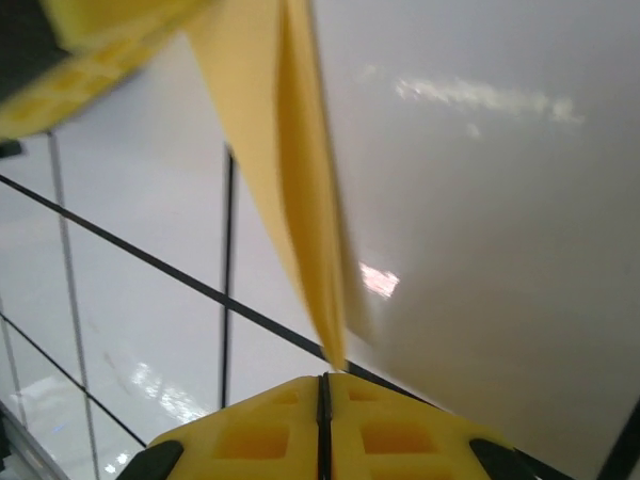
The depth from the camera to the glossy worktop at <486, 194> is 7.7 cm.
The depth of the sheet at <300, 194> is 9.9 cm.
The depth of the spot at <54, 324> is 21.7 cm.
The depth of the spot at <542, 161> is 7.1 cm.
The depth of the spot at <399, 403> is 7.4 cm.
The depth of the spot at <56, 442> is 27.1 cm.
